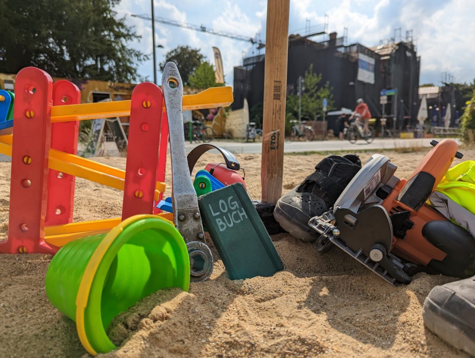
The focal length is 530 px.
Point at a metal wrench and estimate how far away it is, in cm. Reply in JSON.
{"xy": [184, 180], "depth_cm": 78.3}
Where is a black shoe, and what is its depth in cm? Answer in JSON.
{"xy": [315, 195], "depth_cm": 95.7}
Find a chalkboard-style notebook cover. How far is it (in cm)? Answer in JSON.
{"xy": [239, 233], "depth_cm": 83.5}
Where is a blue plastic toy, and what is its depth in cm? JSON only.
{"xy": [211, 179], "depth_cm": 98.0}
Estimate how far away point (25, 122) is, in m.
0.827
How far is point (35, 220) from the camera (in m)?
0.835
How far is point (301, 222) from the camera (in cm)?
90.2
